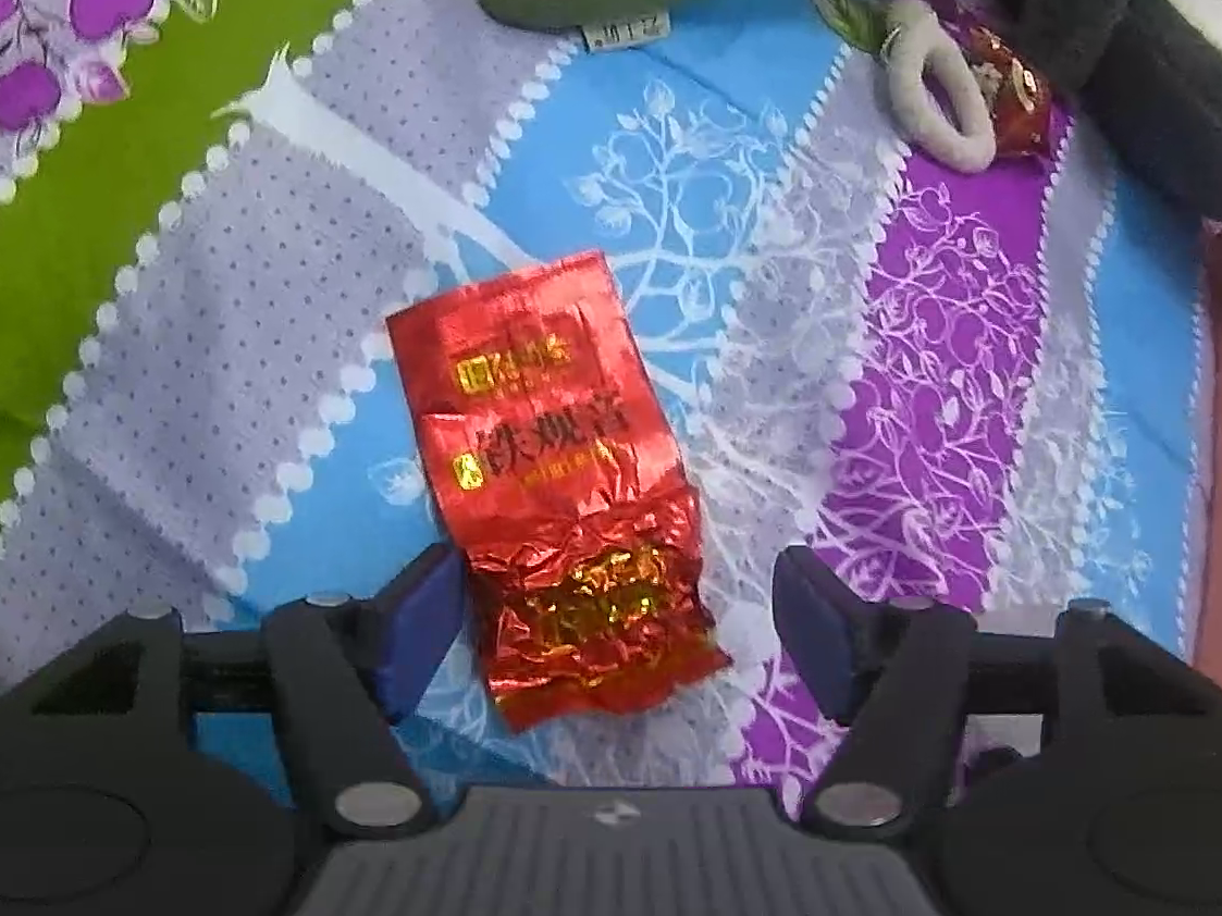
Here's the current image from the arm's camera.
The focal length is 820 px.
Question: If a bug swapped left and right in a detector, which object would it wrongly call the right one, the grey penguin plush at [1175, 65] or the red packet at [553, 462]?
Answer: The red packet

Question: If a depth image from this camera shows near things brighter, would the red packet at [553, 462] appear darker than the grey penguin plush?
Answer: No

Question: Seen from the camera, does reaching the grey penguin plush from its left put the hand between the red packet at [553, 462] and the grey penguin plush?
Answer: Yes

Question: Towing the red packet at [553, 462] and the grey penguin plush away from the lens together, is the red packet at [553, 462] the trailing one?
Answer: Yes

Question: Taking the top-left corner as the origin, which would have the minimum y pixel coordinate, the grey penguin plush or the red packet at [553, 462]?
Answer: The grey penguin plush

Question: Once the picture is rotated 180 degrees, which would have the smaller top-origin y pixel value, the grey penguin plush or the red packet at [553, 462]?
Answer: The red packet

